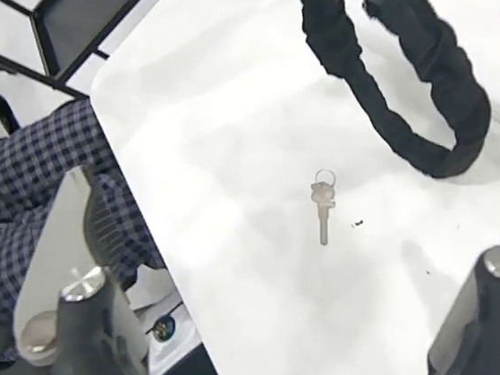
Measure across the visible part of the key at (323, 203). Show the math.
Real size ≈ 7.7 cm
Opposite edges: (323, 169), (323, 245)
Apparent size = 245 - 169 = 76 px
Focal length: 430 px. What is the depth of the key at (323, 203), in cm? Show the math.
Distance = focal length * real size / apparent size = 430 * 7.7 / 76 = 43.6 cm
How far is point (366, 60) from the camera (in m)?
0.457
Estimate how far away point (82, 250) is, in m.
0.093
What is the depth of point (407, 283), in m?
0.371
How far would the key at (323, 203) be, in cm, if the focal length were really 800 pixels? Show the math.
Distance = focal length * real size / apparent size = 800 * 7.7 / 76 = 81.1 cm
